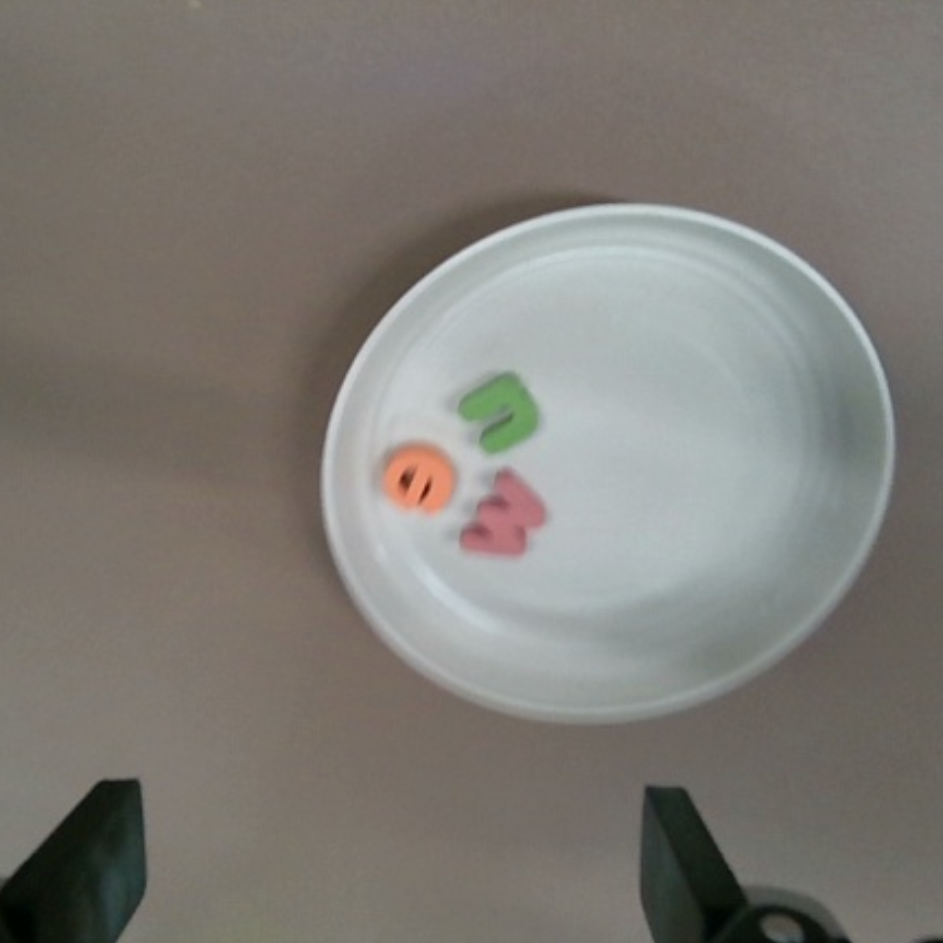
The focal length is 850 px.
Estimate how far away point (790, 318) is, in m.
0.278
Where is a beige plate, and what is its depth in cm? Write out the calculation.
Location: (714, 408)
Edge pixels: (408, 664), (807, 264)
Size in the image = sqrt((807 - 408)^2 + (664 - 264)^2) = 565 px
Actual size ≈ 20.1 cm
Distance from the camera = focal length * actual size / size in the image = 850 * 20.1 / 565 = 30.2 cm
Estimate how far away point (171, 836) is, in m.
0.408
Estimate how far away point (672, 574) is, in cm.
33.3
